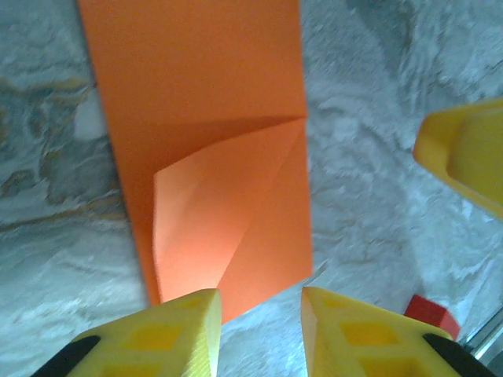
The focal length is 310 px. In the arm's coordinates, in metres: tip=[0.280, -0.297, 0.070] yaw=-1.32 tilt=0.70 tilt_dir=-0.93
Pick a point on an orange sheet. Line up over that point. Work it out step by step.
Orange sheet: at (200, 78)
Where the gripper would land: (186, 251)
Error right in the image ≈ 0.010 m
Error up in the image ≈ 0.073 m
Image right, in the arm's axes = (cos(yaw), sin(yaw)) = (cos(-1.32), sin(-1.32)) = (0.248, -0.969)
Image up, in the arm's axes = (-sin(yaw), cos(yaw)) = (0.969, 0.248)
Move = error right × image right + error up × image up = 0.010 × (0.248, -0.969) + 0.073 × (0.969, 0.248) = (0.073, 0.008) m
Goal = tip + move = (0.280, -0.297) + (0.073, 0.008) = (0.353, -0.289) m
Length of the move = √(0.073² + 0.008²) = 0.073 m
Lined up before moving (within 0.02 m)? 0.073 ≥ 0.02, so no
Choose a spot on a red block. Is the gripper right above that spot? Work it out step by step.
Red block: at (421, 309)
Where the gripper would land: (186, 251)
Error right in the image ≈ 0.221 m
Error up in the image ≈ -0.112 m
Image right, in the arm's axes = (cos(yaw), sin(yaw)) = (cos(-1.32), sin(-1.32)) = (0.248, -0.969)
Image up, in the arm's axes = (-sin(yaw), cos(yaw)) = (0.969, 0.248)
Move = error right × image right + error up × image up = 0.221 × (0.248, -0.969) + (-0.112) × (0.969, 0.248) = (-0.054, -0.242) m
Goal = tip + move = (0.280, -0.297) + (-0.054, -0.242) = (0.226, -0.539) m
Length of the move = √((-0.054)² + (-0.242)²) = 0.248 m
Lined up (within 0.02 m)? 0.248 ≥ 0.02, so no
